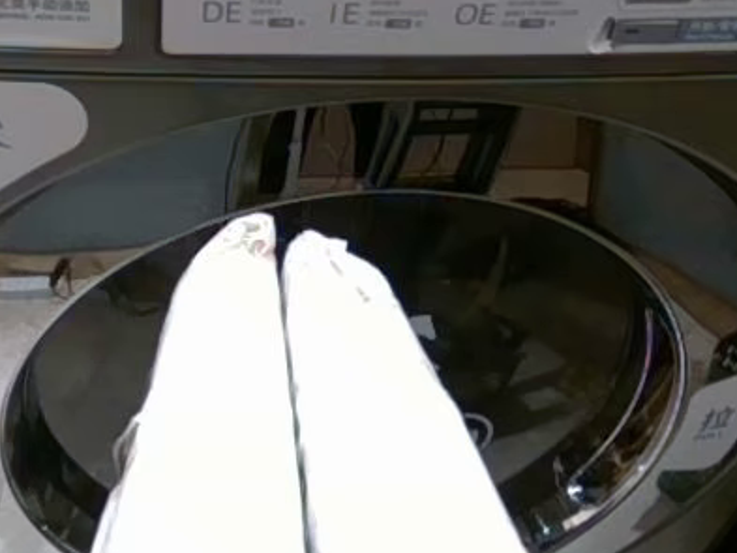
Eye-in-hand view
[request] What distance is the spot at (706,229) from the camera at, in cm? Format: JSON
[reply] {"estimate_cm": 66.4}
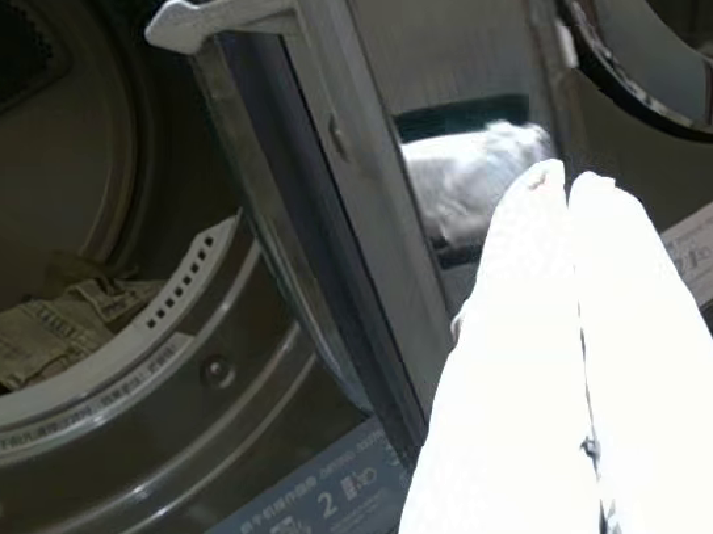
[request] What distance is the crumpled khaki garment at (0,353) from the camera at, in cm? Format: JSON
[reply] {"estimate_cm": 57.6}
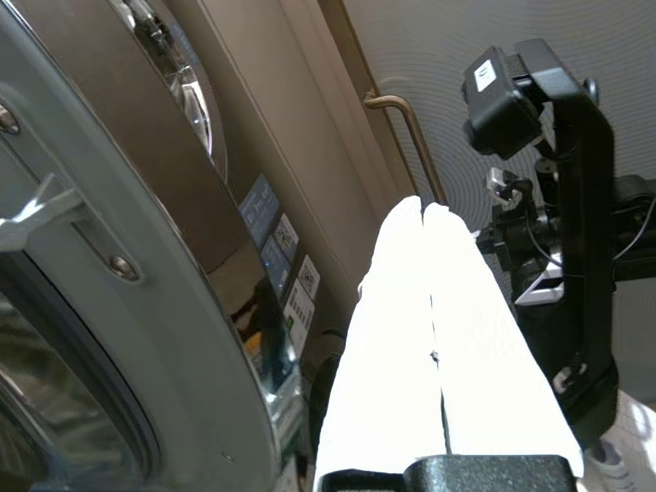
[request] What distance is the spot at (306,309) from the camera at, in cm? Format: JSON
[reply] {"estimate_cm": 120.0}
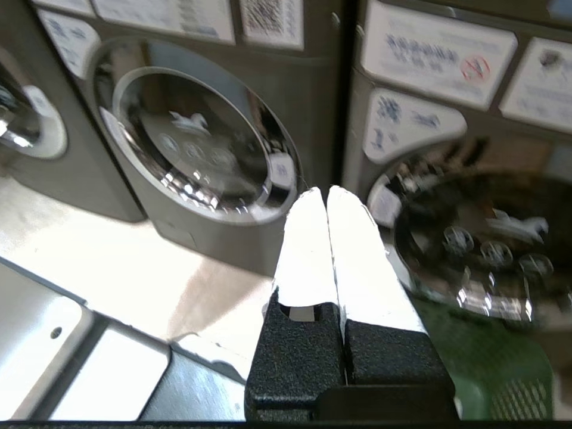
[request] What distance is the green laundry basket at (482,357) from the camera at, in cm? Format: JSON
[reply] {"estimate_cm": 102.6}
